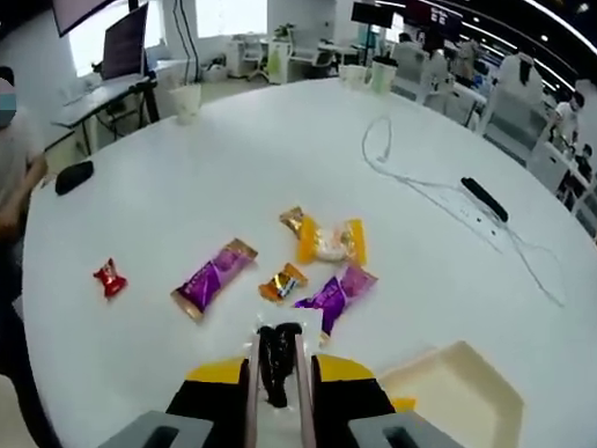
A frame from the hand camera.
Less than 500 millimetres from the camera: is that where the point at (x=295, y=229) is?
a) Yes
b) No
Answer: a) Yes
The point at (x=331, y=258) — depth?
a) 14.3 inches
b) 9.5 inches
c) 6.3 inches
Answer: b) 9.5 inches
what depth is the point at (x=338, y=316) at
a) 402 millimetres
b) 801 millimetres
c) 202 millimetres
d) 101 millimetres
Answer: c) 202 millimetres
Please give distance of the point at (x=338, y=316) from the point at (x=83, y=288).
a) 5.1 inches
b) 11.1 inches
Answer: b) 11.1 inches
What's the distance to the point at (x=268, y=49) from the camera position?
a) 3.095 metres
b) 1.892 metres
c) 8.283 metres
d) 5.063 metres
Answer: a) 3.095 metres
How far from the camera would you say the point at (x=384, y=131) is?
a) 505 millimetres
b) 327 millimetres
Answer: a) 505 millimetres
